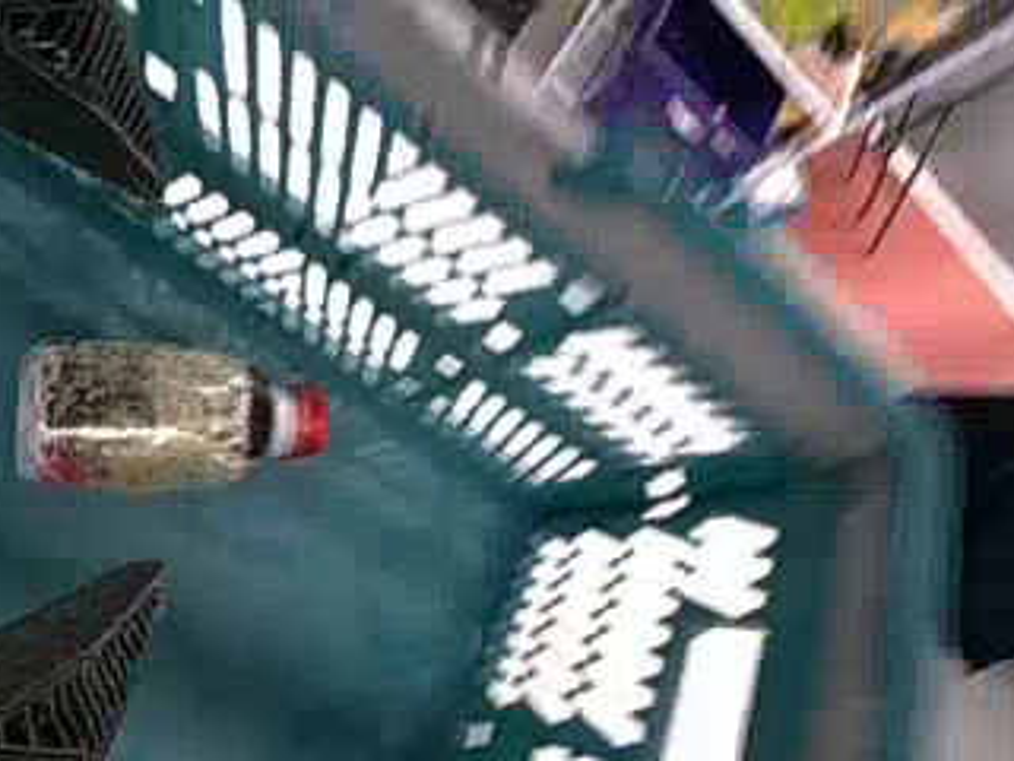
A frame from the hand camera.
Tell me the width of the bottle at pixel (147, 416) in the real world. (in centimeters) My estimate is 5.3 cm.
length the bottle at pixel (147, 416) please
(in centimeters) About 13.2 cm, I think.
